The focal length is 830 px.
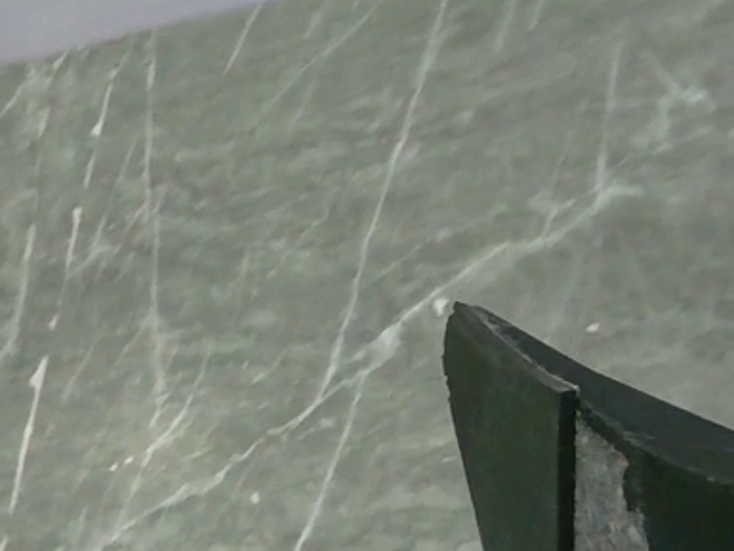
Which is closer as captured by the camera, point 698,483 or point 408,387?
point 698,483

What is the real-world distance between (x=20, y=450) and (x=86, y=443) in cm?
5.0

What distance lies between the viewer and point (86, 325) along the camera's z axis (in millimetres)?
526

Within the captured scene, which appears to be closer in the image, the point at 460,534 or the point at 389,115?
the point at 460,534

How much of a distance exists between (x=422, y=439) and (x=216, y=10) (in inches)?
14.47

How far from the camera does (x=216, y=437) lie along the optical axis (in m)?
0.46

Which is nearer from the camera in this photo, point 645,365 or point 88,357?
point 645,365

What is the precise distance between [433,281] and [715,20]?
0.21 meters

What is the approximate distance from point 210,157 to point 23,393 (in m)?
0.20

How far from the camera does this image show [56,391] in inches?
20.08

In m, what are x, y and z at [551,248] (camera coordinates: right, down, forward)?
(0.094, -0.015, 0.453)

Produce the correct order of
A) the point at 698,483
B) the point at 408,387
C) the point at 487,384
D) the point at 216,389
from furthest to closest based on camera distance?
1. the point at 216,389
2. the point at 408,387
3. the point at 487,384
4. the point at 698,483

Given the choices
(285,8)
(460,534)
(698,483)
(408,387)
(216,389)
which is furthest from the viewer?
(285,8)

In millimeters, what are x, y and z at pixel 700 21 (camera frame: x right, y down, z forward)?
(183, -142, 483)

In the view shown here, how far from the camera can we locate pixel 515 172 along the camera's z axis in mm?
478

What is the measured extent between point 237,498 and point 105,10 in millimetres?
393

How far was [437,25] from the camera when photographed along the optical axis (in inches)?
21.33

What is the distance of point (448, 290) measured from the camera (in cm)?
46.0

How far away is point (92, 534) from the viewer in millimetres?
461

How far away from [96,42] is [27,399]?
303 millimetres

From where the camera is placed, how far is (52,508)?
47.6cm

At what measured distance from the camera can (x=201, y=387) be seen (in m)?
0.48

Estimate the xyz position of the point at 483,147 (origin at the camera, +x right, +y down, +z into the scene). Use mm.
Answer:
(65, -75, 492)
